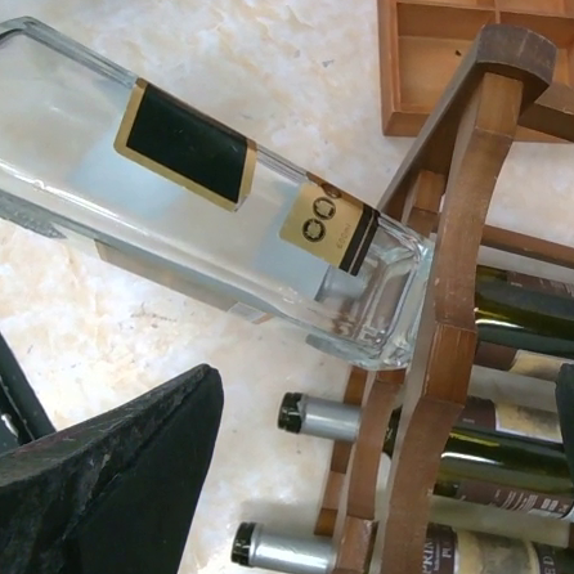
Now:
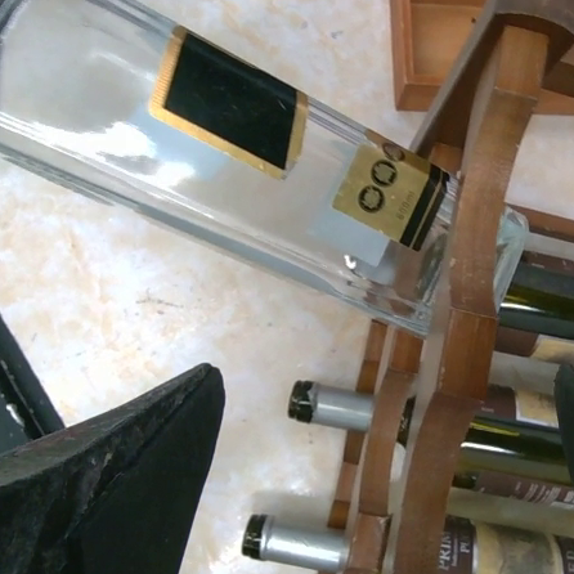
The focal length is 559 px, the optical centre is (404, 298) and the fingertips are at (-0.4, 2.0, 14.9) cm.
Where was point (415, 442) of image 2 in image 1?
[400, 450]
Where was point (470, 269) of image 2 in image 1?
[452, 288]
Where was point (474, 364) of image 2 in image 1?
[456, 375]
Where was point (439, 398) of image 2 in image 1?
[425, 404]
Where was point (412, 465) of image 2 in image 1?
[398, 470]
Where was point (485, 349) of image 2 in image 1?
[466, 361]
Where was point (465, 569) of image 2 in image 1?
[446, 573]
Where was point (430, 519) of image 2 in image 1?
[415, 515]
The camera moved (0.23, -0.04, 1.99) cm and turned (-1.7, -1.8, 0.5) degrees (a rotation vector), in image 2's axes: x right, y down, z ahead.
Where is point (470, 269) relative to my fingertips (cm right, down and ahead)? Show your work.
Match in image 1: (452, 288)
Lens distortion: small
Without the rotation = (452, 288) rotated by (1.7, 1.8, -0.5) degrees = (470, 271)
Disparity in y = 271 - 269 = 2 px, too small to triangulate
Depth ≈ 18.5 cm
Right of the camera = (x - centre x) * depth / focal length = (470 - 404) * 18.5 / 559 = 2.2 cm
Down from the camera = (y - centre y) * depth / focal length = (269 - 298) * 18.5 / 559 = -1.0 cm
From the fingertips = (right, down, depth) - fingertips = (2.2, -1.0, 18.5) - (-0.4, 2.0, 14.9) = (2.6, -3.0, 3.6) cm
If I closed now, would that point be between the fingertips? no
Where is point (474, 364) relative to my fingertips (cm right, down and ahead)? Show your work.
Match in image 1: (456, 375)
Lens distortion: small
Without the rotation = (456, 375) rotated by (1.7, 1.8, -0.5) degrees = (474, 358)
Disparity in y = 358 - 364 = -6 px, too small to triangulate
Depth ≈ 17.0 cm
Right of the camera = (x - centre x) * depth / focal length = (474 - 404) * 17.0 / 559 = 2.1 cm
Down from the camera = (y - centre y) * depth / focal length = (364 - 298) * 17.0 / 559 = 2.0 cm
From the fingertips = (right, down, depth) - fingertips = (2.1, 2.0, 17.0) - (-0.4, 2.0, 14.9) = (2.5, 0.0, 2.1) cm
If I closed now, would that point be between the fingertips? maybe
